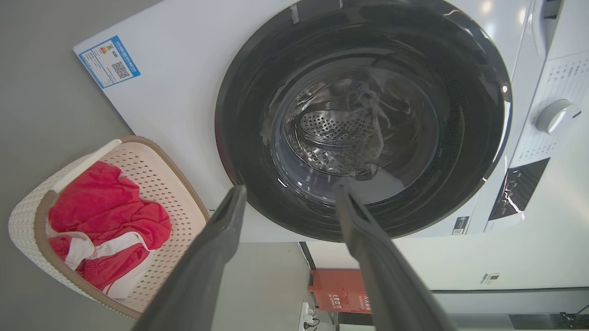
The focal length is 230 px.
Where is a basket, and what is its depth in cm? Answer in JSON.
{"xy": [152, 179], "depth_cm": 49.2}
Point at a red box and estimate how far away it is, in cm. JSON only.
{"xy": [340, 294], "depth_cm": 188.2}
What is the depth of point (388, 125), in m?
0.448
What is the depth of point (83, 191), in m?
0.412
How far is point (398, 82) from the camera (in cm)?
37.5
